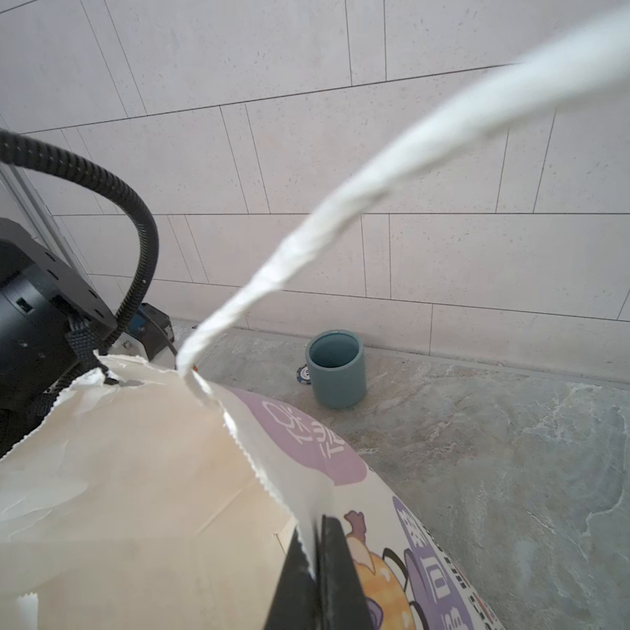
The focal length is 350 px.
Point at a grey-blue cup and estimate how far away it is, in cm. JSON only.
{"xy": [334, 353], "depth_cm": 49.0}
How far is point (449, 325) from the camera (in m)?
0.52
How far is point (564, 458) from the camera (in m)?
0.38
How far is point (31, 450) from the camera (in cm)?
13.9
